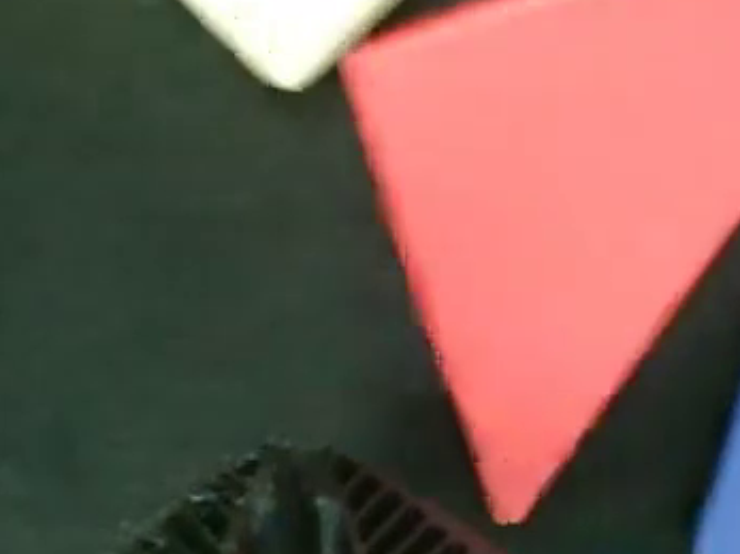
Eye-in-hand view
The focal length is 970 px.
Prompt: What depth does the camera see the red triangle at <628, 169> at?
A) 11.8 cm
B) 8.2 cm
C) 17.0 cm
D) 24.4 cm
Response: A)

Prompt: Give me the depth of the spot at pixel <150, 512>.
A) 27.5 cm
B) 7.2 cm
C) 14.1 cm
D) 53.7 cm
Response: C)

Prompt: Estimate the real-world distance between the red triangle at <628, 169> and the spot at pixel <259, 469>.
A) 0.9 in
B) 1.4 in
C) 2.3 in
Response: C)

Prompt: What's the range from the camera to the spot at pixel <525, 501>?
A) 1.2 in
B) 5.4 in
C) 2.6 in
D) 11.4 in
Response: B)

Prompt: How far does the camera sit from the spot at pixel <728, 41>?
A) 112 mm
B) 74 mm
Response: A)

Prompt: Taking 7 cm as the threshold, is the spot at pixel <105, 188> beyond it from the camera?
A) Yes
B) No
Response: A)

